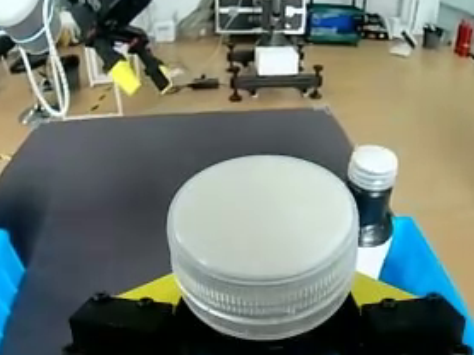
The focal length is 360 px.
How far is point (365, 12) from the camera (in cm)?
422.2
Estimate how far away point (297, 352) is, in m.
0.08
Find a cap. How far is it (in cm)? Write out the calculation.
Pixel: (263, 241)
Opposite edges: (169, 248), (357, 248)
Span in the image = 357 − 169 = 188 px
Actual span ≈ 4.3 cm
Depth = focal length × actual span ÷ span in the image = 360 × 4.3 ÷ 188 = 8.2 cm
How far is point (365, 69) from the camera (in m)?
3.35
